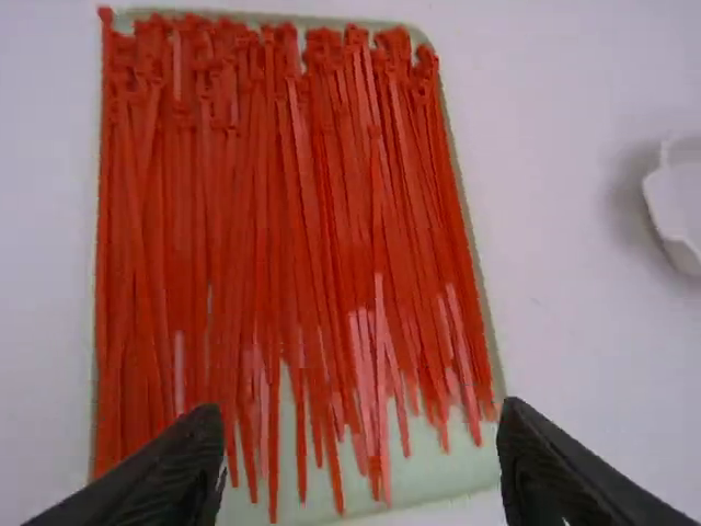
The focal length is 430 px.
Q: How much further along its pointing direction must the tool tip go to reach the level of the pale green tray seen at (443, 482) (cm)?
A: around 12.0 centimeters
Q: Is the pale green tray seen at (443, 482) positioned to the left or right of the gripper in this frame?
A: right
Q: how much up/down does the arm need to go, in the end effector's frame, to face the pale green tray seen at (443, 482) straight on
In cm, please.
A: down: 18.0 centimeters
